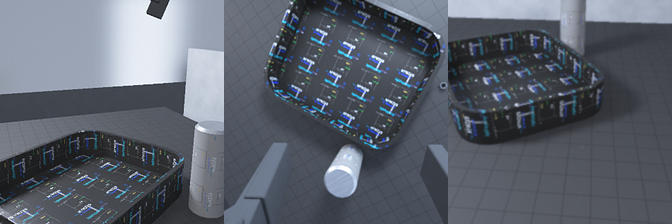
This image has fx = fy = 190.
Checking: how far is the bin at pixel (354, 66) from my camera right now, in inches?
about 15.9 in
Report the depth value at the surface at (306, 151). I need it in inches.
about 17.7 in
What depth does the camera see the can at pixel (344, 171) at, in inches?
about 11.6 in
